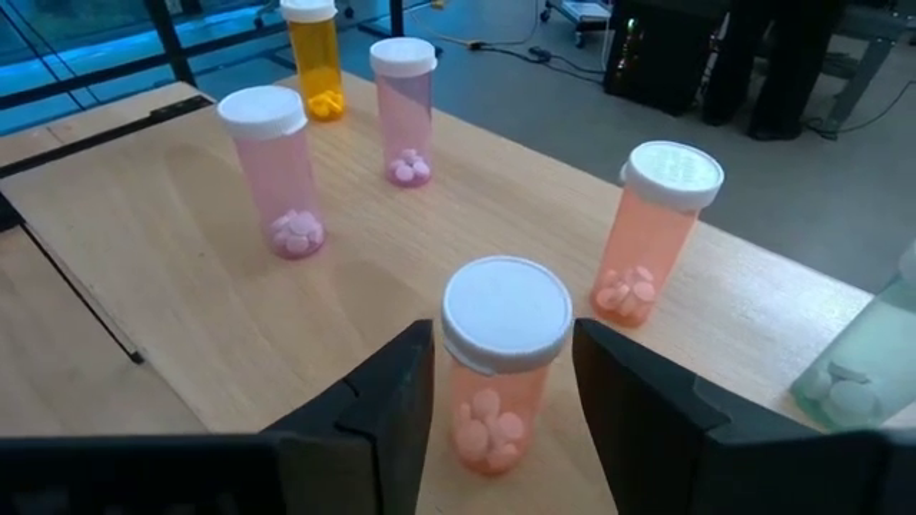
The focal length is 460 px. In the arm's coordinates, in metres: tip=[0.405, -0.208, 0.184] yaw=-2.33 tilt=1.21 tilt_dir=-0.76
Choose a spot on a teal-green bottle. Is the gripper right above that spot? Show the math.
Teal-green bottle: pixel (859, 375)
Going straight down, the gripper lands at: (511, 335)
Offset right in the image ≈ 0.102 m
Offset up in the image ≈ 0.006 m (as if seen from straight overhead; perspective puts the point's pixel below the landing spot)
Image right, in the arm's axes = (cos(yaw), sin(yaw)) = (cos(-2.33), sin(-2.33)) = (-0.688, -0.725)
Image up, in the arm's axes = (-sin(yaw), cos(yaw)) = (0.725, -0.688)
Move = offset right · image right + offset up · image up = 0.102 · (-0.688, -0.725) + 0.006 · (0.725, -0.688) = (-0.066, -0.078) m
Target = tip + move = (0.405, -0.208) + (-0.066, -0.078) = (0.339, -0.286) m
Distance to move = √((-0.066)² + (-0.078)²) = 0.102 m
Lined up (within 0.02 m)? 0.102 ≥ 0.02, so no
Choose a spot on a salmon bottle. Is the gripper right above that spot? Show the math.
Salmon bottle: pixel (500, 364)
Going straight down, the gripper lands at: (511, 335)
Offset right in the image ≈ -0.004 m
Offset up in the image ≈ -0.018 m
Image right, in the arm's axes = (cos(yaw), sin(yaw)) = (cos(-2.33), sin(-2.33)) = (-0.688, -0.725)
Image up, in the arm's axes = (-sin(yaw), cos(yaw)) = (0.725, -0.688)
Move = offset right · image right + offset up · image up = -0.004 · (-0.688, -0.725) + (-0.018) · (0.725, -0.688) = (-0.010, 0.015) m
Target = tip + move = (0.405, -0.208) + (-0.010, 0.015) = (0.395, -0.193) m
Distance to move = √((-0.010)² + 0.015²) = 0.018 m
Lined up (within 0.02 m)? 0.018 < 0.02, so yes
